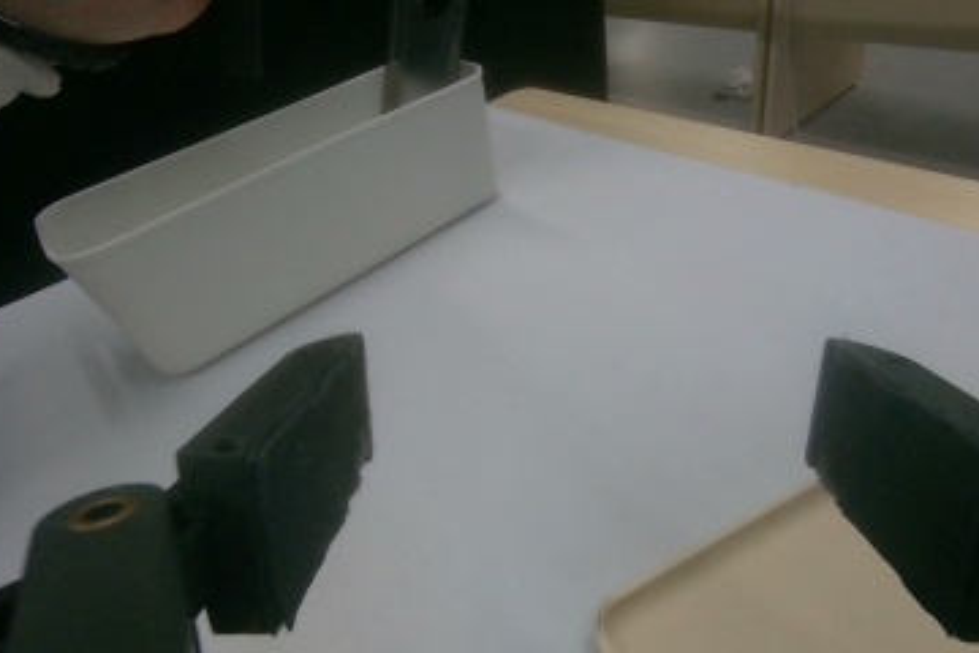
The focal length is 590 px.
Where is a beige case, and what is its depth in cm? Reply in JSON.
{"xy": [789, 589], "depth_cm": 20.7}
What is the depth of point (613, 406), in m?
0.284
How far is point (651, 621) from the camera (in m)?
0.207
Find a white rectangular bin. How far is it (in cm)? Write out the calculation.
Position in the image: (221, 235)
Opposite edges: (93, 297), (488, 135)
Apparent span = √((488 - 93)² + (297 - 135)²) = 427 px
True span ≈ 25.8 cm
Distance = focal length · true span / apparent span = 590 · 25.8 / 427 = 35.6 cm
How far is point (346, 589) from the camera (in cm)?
23.6
